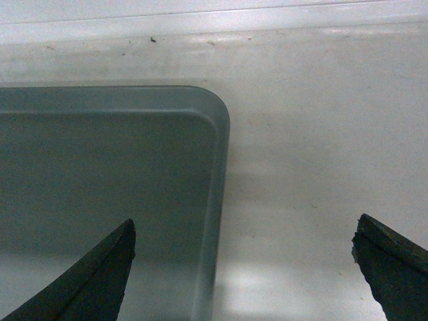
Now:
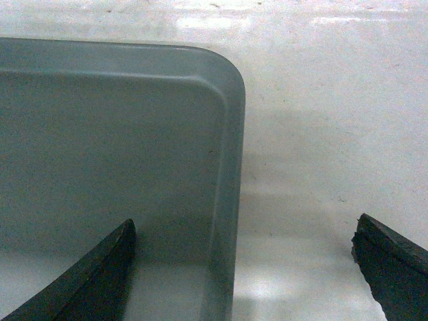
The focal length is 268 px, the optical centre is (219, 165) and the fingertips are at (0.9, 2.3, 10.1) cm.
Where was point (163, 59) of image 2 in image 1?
[167, 97]
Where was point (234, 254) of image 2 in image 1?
[217, 249]
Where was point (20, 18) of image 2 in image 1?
[53, 66]
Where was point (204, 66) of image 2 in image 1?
[199, 101]
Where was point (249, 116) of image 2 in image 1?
[238, 138]
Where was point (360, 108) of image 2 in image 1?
[334, 126]
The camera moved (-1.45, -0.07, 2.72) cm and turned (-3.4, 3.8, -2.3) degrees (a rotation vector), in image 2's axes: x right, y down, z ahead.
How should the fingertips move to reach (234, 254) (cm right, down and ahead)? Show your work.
In image 1: (217, 249)
Lens distortion: small
With the camera's turn undone = (217, 249) rotated by (3.4, -3.8, 2.3) degrees = (196, 232)
Shift in x = 196 - 234 = -38 px
Pixels from centre = 196 - 219 = -23 px
Depth = (focal length × move right - pixels from centre × move ahead) / shift = (268 × (-1.45) - (-23) × 2.72) / (-38) = (-388.6 - (-62.56)) / (-38) = -326.04 / (-38) = 8.6 cm
Right of the camera = (x - centre x) × depth / focal length = (234 - 219) × 8.6 / 268 = 0.5 cm
Down from the camera = (y - centre y) × depth / focal length = (254 - 165) × 8.6 / 268 = 2.9 cm
Offset = (right, down, depth) - fingertips = (0.5, 2.9, 8.6) - (0.9, 2.3, 10.1) = (-0.4, 0.6, -1.5) cm
Would closing now pinch that exact spot? yes
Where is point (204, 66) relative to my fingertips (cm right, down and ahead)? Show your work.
In image 1: (199, 101)
Lens distortion: small
With the camera's turn undone = (199, 101) rotated by (3.4, -3.8, 2.3) degrees = (184, 82)
Shift in x = 184 - 204 = -20 px
Pixels from centre = 184 - 219 = -35 px
Depth = (focal length × move right - pixels from centre × move ahead) / shift = (268 × (-1.45) - (-35) × 2.72) / (-20) = (-388.6 - (-95.2)) / (-20) = -293.4 / (-20) = 14.7 cm
Right of the camera = (x - centre x) × depth / focal length = (204 - 219) × 14.7 / 268 = -0.8 cm
Down from the camera = (y - centre y) × depth / focal length = (66 - 165) × 14.7 / 268 = -5.4 cm
Offset = (right, down, depth) - fingertips = (-0.8, -5.4, 14.7) - (0.9, 2.3, 10.1) = (-1.7, -7.7, 4.6) cm
Would closing now pinch that exact spot? no
